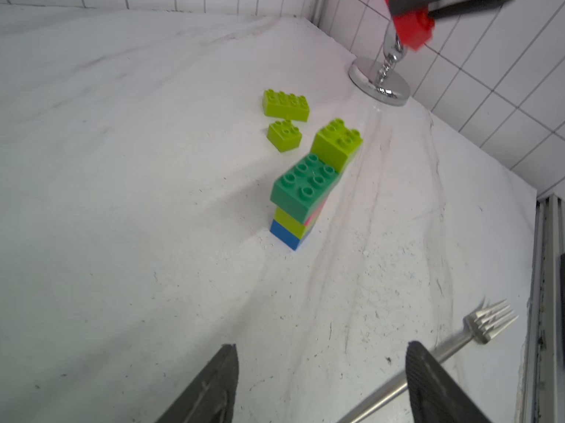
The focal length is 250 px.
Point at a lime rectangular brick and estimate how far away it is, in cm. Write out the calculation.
Location: (337, 141)
Opposite edges: (319, 131), (354, 156)
Apparent size = √((354 - 319)² + (156 - 131)²) = 43 px
True size ≈ 3.4 cm
Distance from the camera = focal length · true size / apparent size = 250 · 3.4 / 43 = 19.8 cm
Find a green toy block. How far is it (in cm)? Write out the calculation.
Location: (283, 105)
Opposite edges: (262, 101), (309, 109)
Apparent size = √((309 - 262)² + (109 - 101)²) = 48 px
True size ≈ 6.7 cm
Distance from the camera = focal length · true size / apparent size = 250 · 6.7 / 48 = 34.9 cm
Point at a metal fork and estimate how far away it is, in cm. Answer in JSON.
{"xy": [492, 319], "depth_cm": 27.6}
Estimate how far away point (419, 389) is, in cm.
7.9
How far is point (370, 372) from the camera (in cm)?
19.9
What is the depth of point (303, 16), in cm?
67.8
